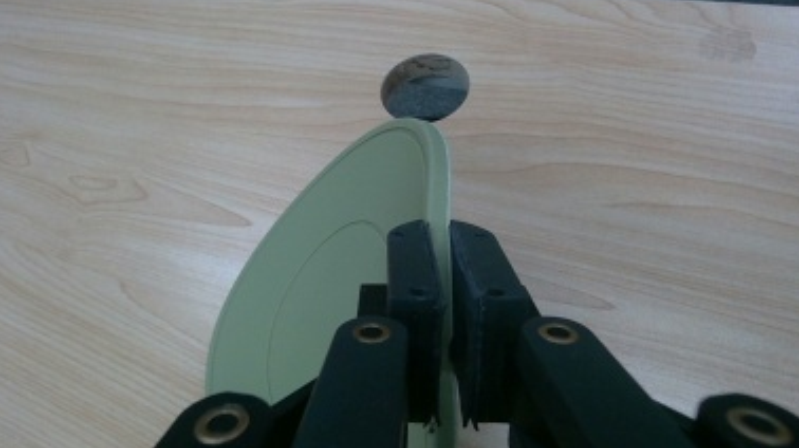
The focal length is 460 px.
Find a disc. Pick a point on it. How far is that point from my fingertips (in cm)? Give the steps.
Where the fingertips would meet: at (433, 256), depth: about 11.2 cm
Disc: at (425, 85), depth: about 27.0 cm
Forward = object depth - fingertip depth = 27.0 - 11.2 = 15.8 cm
Right of the fingertips: about 0.8 cm
Down from the fingertips: about -9.1 cm
Distance = sqrt(forward^2 + right^2 + down^2) = sqrt(15.8^2 + 0.8^2 + (-9.1)^2) = 18.3 cm
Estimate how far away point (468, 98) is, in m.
0.25
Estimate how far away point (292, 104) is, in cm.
26.9
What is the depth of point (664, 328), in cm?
18.2
